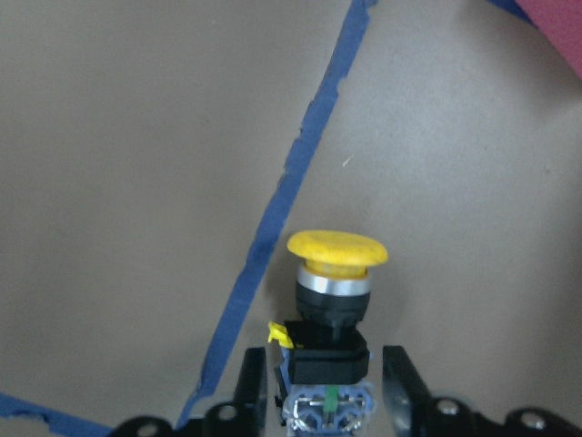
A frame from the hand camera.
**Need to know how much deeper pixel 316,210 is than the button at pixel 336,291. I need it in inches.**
roughly 1 inch

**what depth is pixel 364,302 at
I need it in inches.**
roughly 6 inches

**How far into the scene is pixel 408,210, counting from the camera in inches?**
roughly 7 inches

